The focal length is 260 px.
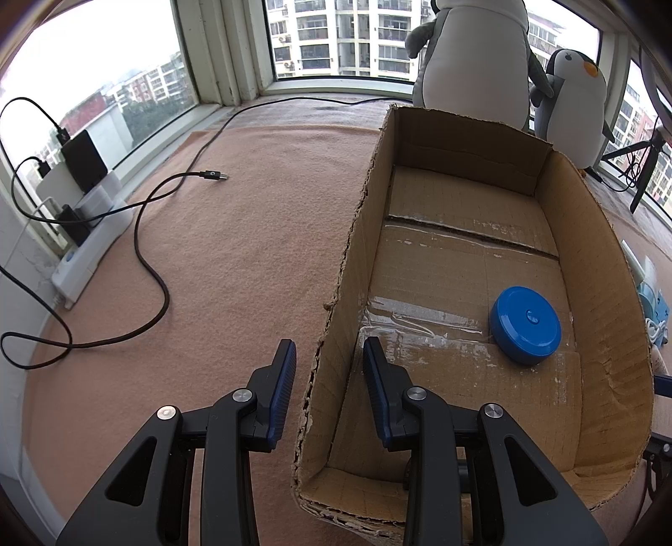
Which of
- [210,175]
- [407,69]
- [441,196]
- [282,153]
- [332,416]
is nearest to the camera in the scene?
[332,416]

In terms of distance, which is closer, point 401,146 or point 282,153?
point 401,146

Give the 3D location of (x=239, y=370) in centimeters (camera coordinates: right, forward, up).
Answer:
(-5.1, 13.1, -5.0)

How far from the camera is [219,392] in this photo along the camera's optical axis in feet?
0.406

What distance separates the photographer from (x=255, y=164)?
24.7 centimetres

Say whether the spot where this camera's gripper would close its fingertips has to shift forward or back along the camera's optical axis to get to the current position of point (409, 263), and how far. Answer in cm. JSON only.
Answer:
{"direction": "forward", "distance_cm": 2.9}

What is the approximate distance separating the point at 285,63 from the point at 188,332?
518 mm

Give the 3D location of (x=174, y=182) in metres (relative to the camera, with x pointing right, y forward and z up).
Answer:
(-0.181, 0.246, 0.113)

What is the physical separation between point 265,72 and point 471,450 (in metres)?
0.582

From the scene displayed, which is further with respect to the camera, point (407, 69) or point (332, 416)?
point (407, 69)

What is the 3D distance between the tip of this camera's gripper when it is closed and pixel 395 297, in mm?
48

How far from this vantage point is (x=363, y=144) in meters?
0.254

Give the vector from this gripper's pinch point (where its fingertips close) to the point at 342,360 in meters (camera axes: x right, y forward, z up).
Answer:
(0.005, -0.031, 0.003)

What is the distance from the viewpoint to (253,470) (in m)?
0.100

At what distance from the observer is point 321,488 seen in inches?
2.46

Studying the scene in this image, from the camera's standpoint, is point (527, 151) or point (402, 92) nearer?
point (527, 151)

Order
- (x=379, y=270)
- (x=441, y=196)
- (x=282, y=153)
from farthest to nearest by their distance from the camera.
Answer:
(x=282, y=153) → (x=441, y=196) → (x=379, y=270)

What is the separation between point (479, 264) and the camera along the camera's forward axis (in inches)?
6.11

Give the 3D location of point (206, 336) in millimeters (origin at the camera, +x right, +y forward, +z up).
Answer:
(-76, 143, -34)

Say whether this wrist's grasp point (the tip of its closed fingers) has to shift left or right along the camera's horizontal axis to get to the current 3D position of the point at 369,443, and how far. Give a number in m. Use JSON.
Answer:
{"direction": "right", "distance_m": 0.018}

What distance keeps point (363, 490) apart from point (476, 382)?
0.259ft

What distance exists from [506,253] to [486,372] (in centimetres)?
9.4

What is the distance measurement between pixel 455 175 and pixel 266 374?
0.750 feet

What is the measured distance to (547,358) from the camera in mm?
111

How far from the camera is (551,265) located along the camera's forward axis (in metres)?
0.149

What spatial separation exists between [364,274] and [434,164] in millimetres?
154

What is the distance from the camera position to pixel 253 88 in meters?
0.386
